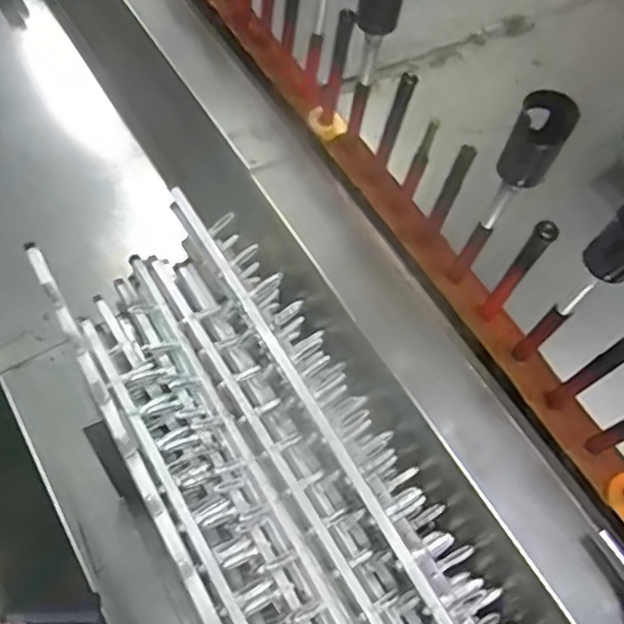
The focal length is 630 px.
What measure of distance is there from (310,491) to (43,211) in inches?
30.86

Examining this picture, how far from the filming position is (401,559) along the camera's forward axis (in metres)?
0.59

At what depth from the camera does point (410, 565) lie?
58.5cm

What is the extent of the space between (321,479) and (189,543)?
152 mm

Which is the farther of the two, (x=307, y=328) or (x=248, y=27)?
(x=248, y=27)

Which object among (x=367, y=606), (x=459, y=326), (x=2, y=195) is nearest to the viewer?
(x=367, y=606)

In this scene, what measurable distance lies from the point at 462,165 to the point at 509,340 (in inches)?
7.12

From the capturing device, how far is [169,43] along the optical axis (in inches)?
38.27

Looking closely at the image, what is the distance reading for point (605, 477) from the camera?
0.59m

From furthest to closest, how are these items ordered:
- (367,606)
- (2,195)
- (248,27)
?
(2,195) → (248,27) → (367,606)

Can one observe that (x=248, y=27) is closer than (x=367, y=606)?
No

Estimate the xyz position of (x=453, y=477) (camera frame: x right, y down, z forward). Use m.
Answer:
(0.152, 0.179, 0.679)

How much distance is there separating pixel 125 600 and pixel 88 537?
0.08 m

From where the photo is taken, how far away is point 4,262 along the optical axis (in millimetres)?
1095

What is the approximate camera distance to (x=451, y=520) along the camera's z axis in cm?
67.8

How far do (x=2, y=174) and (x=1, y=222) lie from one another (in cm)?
8.7

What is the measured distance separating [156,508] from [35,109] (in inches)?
35.88

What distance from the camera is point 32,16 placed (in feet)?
3.69

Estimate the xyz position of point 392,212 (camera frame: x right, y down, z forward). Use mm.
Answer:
(90, -111, 724)

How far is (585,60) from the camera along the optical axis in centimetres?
100.7

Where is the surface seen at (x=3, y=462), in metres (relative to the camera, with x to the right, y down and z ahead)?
(-0.750, 0.366, 1.455)

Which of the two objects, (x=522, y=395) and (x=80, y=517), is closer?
(x=522, y=395)

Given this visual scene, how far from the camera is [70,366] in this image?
0.79 metres
